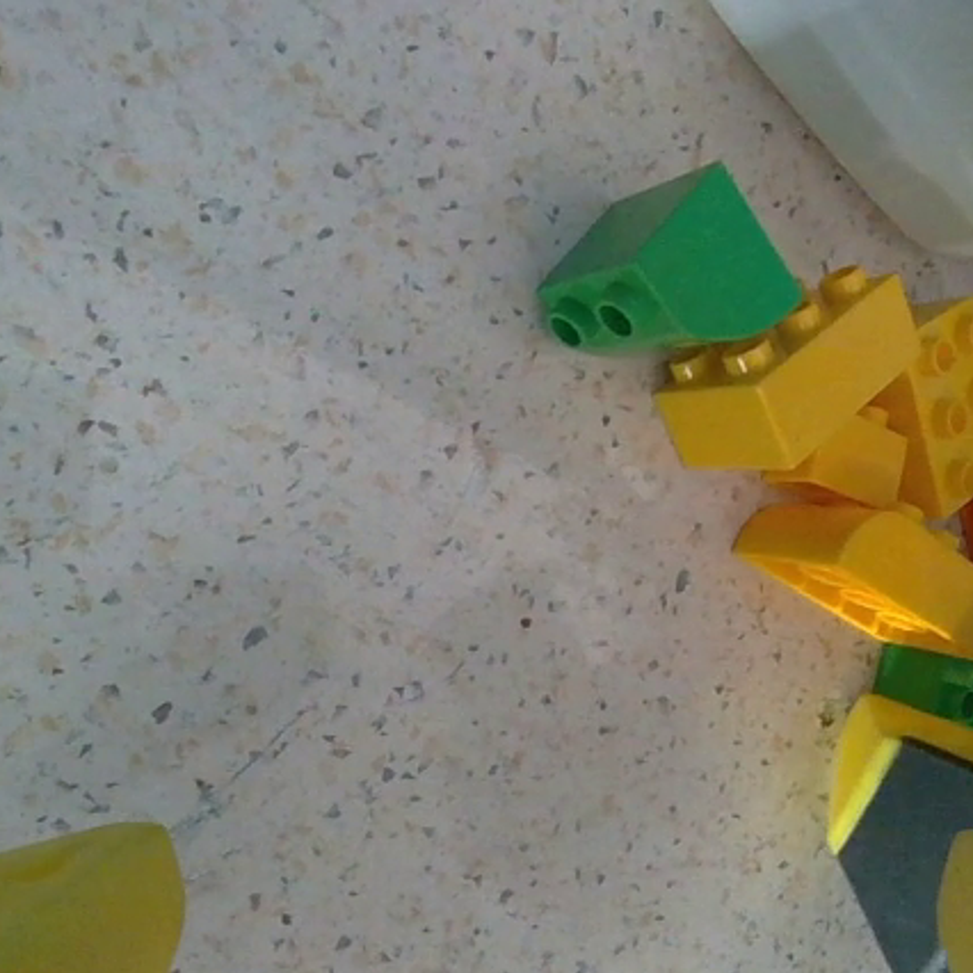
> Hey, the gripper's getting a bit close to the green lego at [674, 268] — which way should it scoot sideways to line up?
Right.
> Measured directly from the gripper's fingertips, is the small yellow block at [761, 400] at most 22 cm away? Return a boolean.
True
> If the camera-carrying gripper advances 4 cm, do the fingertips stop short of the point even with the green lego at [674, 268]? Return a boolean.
True
